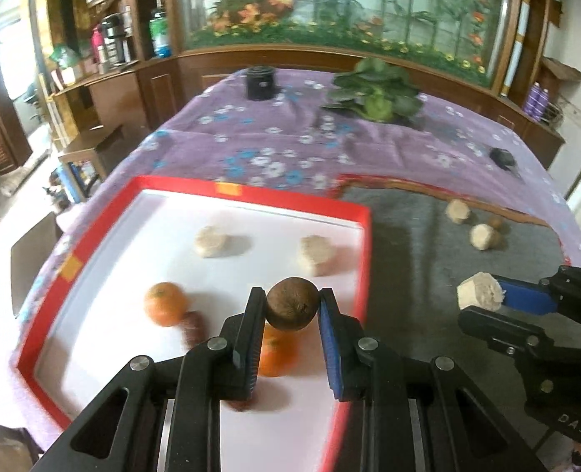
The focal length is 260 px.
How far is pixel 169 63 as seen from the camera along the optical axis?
40.87 inches

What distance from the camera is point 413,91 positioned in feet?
1.171

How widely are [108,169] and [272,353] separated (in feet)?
4.237

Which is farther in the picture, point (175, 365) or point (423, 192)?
point (423, 192)

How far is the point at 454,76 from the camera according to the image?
972mm

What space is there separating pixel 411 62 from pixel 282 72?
0.883 meters

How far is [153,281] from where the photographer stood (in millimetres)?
196

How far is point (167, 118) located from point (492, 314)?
5.274ft

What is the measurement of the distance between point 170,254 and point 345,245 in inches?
6.21

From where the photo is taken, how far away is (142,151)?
1.048ft

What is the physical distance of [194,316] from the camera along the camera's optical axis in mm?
163

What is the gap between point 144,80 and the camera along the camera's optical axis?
1.029 m

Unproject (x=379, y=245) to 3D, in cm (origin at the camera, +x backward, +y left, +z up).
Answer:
(-22.9, -8.2, -0.9)

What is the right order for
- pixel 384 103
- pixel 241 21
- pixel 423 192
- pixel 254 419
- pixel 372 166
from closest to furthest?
pixel 254 419, pixel 423 192, pixel 372 166, pixel 384 103, pixel 241 21

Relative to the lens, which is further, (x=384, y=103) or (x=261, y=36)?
(x=261, y=36)

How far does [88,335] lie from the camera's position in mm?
157

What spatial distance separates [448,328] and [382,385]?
0.161m

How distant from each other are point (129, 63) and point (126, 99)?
23.6cm

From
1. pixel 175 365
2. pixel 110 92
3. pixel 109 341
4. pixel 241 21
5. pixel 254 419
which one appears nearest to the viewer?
pixel 175 365

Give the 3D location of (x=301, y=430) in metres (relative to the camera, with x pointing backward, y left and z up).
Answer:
(-0.128, -0.007, -0.123)

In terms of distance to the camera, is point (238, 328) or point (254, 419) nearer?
point (238, 328)

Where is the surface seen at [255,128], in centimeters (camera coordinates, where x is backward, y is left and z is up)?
(-37.4, 5.5, 16.8)

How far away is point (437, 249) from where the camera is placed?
228 mm
